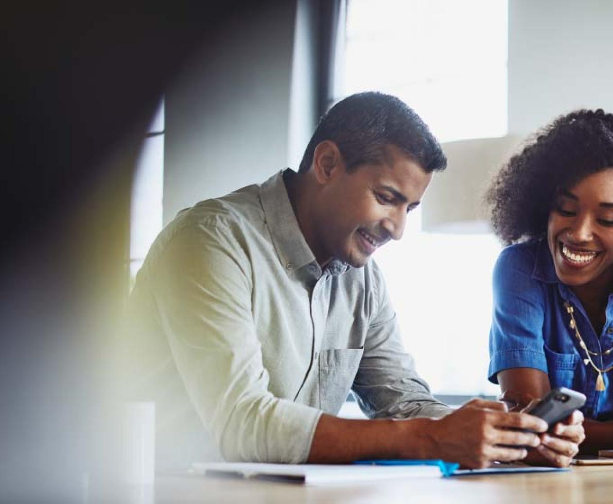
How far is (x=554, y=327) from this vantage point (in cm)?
206

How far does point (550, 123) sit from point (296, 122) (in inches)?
71.4

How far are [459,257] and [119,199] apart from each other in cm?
179

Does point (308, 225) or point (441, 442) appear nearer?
point (441, 442)

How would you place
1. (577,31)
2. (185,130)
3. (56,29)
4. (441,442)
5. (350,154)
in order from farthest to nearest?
(185,130), (577,31), (350,154), (441,442), (56,29)

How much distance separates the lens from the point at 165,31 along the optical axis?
1.45 metres

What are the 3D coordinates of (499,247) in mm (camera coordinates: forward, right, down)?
(3414, 729, -18)

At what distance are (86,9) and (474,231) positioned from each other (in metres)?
2.03

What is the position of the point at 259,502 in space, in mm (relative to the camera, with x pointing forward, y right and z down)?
(971, -51, 269)

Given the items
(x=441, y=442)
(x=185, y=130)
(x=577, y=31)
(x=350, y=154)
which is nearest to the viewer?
(x=441, y=442)

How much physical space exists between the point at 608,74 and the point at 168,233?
7.58 feet

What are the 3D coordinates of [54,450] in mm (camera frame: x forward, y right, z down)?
(1127, -314, 248)

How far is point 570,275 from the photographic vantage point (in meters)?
2.03

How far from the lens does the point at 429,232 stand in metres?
2.99

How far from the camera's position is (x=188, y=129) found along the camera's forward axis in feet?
13.5

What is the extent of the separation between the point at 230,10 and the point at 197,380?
2.77 metres

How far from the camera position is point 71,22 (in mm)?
1049

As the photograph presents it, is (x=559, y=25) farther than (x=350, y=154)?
Yes

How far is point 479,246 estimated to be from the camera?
3529mm

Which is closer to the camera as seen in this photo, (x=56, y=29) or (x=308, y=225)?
(x=56, y=29)

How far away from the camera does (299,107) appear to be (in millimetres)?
4027

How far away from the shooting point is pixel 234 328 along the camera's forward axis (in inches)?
56.8

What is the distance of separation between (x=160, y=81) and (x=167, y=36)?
9 cm
